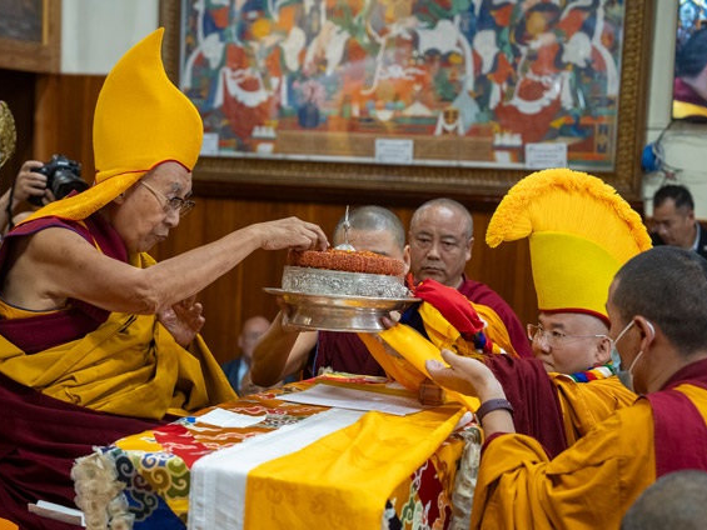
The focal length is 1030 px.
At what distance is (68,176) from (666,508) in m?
2.80

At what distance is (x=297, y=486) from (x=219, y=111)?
16.6 feet

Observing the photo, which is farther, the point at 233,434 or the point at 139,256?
the point at 139,256

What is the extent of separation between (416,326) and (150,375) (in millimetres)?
689

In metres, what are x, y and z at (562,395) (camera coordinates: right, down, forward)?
(0.51, 0.32, 2.53)

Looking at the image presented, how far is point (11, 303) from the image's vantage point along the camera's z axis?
2488 millimetres

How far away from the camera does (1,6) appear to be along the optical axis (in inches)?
236

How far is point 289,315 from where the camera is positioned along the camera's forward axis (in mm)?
2467

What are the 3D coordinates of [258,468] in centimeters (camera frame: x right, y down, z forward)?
(-17, 36, 181)

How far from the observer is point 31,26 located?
6284 mm

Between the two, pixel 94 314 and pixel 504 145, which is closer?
pixel 94 314

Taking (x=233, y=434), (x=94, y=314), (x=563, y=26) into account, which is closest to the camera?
(x=233, y=434)

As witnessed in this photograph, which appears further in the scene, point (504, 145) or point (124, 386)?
point (504, 145)

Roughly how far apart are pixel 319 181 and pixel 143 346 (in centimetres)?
379

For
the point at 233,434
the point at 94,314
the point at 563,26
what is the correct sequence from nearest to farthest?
1. the point at 233,434
2. the point at 94,314
3. the point at 563,26

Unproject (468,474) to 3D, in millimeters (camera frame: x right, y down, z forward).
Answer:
(243, 443, 2193)

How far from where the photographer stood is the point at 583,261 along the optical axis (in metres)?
2.78

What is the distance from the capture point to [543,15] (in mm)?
5889

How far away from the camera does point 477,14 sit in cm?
602

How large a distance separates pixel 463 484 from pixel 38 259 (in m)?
1.12

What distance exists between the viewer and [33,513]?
2322 millimetres

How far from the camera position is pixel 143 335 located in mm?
2618

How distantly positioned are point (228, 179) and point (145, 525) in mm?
4731
